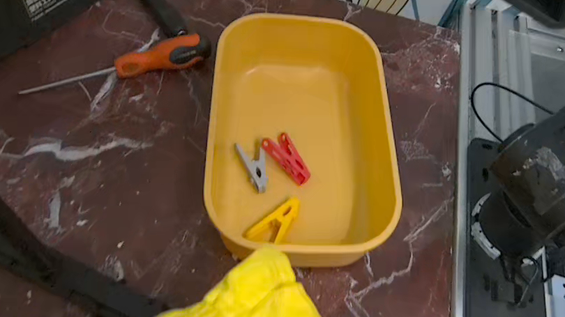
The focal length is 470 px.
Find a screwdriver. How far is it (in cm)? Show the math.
Position in the image: (175, 55)
Edge pixels: (18, 93), (200, 47)
Size in pixels = sqrt((200 - 18)^2 + (93 - 47)^2) = 188 px
Real size: about 18.6 cm
Distance from the camera = focal length * real size / size in pixels = 470 * 18.6 / 188 = 46.5 cm
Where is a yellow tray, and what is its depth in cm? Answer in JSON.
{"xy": [300, 81], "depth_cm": 52.9}
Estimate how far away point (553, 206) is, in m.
0.335
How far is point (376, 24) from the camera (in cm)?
60.2
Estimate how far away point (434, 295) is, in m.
0.425
